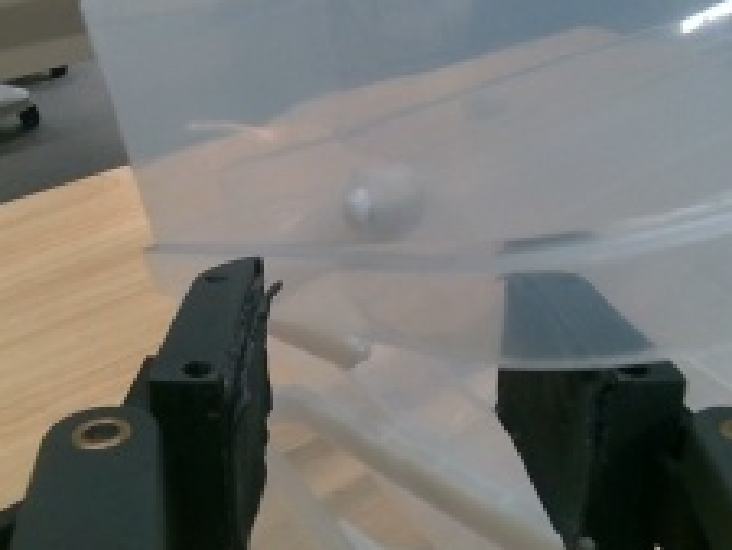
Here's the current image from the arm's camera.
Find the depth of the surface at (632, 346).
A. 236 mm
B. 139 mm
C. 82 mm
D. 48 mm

C

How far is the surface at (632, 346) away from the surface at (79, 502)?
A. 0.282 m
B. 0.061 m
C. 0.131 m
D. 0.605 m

B

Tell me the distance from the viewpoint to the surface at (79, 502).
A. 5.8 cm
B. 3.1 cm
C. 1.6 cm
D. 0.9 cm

A

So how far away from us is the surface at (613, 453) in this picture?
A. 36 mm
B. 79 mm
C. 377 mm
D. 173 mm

B

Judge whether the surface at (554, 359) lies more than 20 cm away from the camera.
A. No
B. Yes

A

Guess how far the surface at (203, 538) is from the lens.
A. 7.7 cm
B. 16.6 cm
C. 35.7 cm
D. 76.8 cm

A

